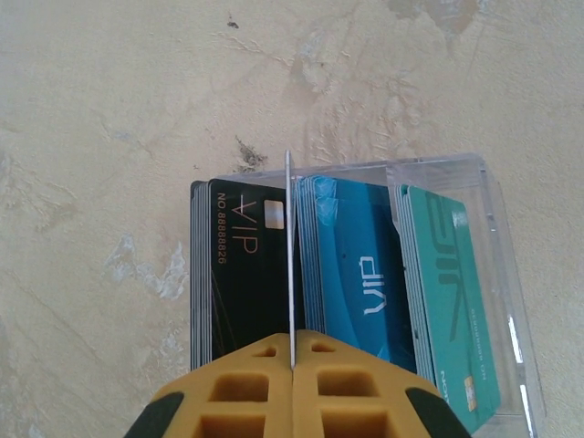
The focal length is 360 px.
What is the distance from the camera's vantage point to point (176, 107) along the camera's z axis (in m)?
0.228

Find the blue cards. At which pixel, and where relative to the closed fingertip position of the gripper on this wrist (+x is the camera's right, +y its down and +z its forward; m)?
[355, 265], offset (0.023, -0.017, 0.035)

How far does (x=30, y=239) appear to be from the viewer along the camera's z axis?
23.9 cm

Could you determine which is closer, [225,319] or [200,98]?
[225,319]

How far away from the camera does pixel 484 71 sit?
18.0cm

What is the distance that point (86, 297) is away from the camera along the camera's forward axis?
0.714 feet

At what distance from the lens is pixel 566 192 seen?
16.0 cm

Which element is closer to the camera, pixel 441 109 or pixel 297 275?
pixel 297 275

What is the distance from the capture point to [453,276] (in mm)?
138

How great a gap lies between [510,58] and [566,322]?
128mm

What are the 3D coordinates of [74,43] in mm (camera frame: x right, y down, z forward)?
(-161, -130, 265)

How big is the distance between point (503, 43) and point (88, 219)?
0.261 meters

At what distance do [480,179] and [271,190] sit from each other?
0.339 ft

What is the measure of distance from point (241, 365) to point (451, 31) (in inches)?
7.84

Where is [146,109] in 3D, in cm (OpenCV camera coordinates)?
(-9.4, -7.1, 23.4)

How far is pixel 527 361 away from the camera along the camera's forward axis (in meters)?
0.151

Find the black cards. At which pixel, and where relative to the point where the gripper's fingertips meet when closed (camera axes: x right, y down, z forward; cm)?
(242, 274), offset (-1.7, -1.4, 2.9)

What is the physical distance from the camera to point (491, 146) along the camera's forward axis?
17.2cm

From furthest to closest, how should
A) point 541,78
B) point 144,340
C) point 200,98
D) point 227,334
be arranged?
point 200,98
point 144,340
point 541,78
point 227,334
